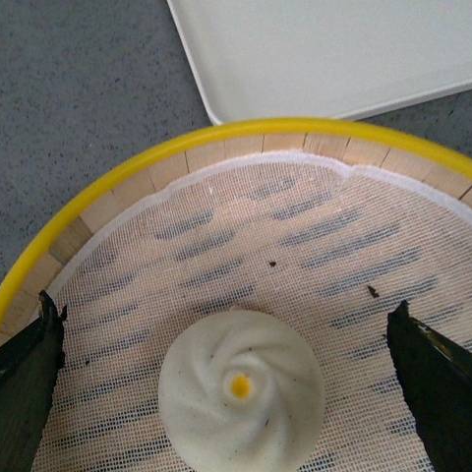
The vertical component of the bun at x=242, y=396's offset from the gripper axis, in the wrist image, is 3.2 centimetres down.
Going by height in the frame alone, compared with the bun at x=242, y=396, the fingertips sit higher.
